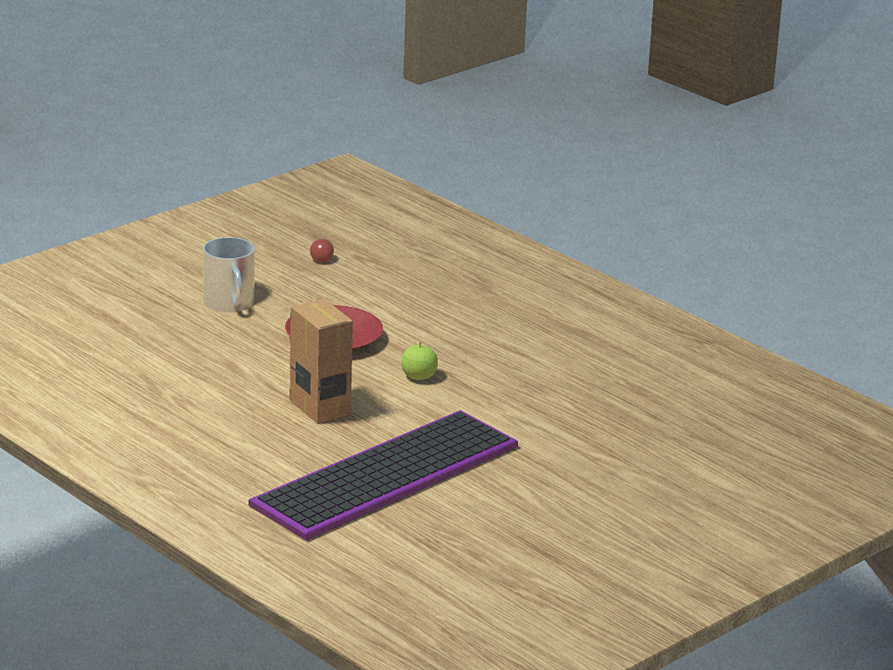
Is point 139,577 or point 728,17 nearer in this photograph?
point 139,577

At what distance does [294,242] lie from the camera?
189.12 inches

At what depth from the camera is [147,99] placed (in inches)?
292.84

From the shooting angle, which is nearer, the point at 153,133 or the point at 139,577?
the point at 139,577

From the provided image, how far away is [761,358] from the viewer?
446.3cm

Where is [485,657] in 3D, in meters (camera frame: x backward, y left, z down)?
(-3.637, -0.053, 0.438)

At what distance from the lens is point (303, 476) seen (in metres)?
4.03

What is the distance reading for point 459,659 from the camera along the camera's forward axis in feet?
11.91

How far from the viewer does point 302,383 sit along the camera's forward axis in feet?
13.84

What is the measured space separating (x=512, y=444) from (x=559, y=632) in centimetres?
51.3

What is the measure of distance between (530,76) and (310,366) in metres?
3.64

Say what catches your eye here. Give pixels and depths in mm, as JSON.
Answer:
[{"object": "box", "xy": [321, 360], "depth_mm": 4156}, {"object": "keyboard", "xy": [382, 475], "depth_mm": 4035}]

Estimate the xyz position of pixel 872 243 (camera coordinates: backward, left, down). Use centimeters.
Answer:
(-675.8, -107.5, -23.0)

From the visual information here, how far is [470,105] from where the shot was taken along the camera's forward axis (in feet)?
24.58

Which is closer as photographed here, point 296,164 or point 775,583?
point 775,583

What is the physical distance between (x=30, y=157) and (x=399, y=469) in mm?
3236

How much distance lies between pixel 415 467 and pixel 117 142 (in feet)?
10.79

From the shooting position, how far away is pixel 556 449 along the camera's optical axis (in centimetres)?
415.9
